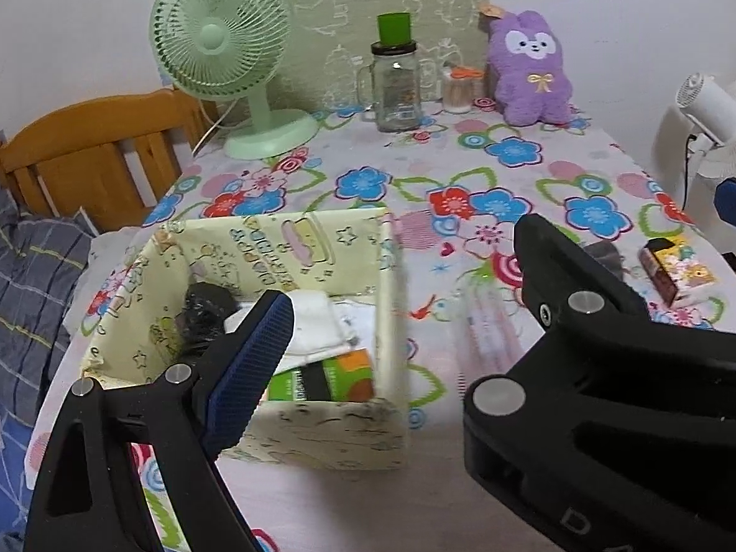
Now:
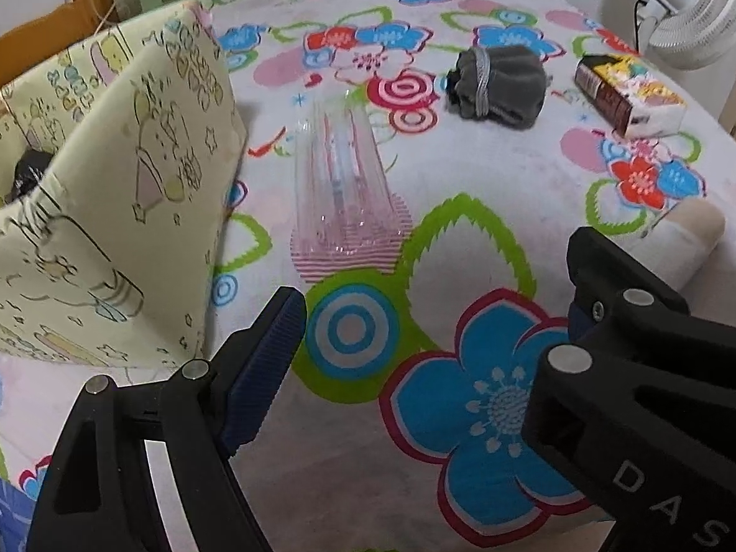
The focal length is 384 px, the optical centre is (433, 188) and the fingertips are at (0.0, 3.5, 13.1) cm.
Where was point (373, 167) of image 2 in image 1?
[510, 337]
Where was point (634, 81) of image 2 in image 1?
[682, 264]
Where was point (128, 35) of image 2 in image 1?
[325, 223]
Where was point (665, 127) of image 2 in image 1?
[700, 297]
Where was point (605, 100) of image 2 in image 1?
[660, 280]
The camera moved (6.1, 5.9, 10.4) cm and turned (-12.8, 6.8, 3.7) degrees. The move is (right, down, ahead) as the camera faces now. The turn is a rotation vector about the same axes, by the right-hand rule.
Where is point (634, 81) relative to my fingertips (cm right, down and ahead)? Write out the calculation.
In image 1: (682, 264)
Lens distortion: too large to triangulate
Depth ≈ 22.4 cm
Right of the camera ≈ 13.5 cm
Down from the camera ≈ -7.2 cm
From the fingertips = (right, down, depth) - fingertips = (13.5, -7.2, 22.4) - (0.0, 3.5, 13.1) = (13.5, -10.7, 9.3) cm
Between the fingers? no
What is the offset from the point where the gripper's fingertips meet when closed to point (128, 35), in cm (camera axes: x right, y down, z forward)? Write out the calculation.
In image 1: (325, 223)
Lens distortion: too large to triangulate
Depth ≈ 14.9 cm
Right of the camera ≈ -16.9 cm
Down from the camera ≈ -8.5 cm
From the fingertips = (right, down, depth) - fingertips = (-16.9, -8.5, 14.9) - (0.0, 3.5, 13.1) = (-16.9, -12.0, 1.8) cm
Between the fingers? no
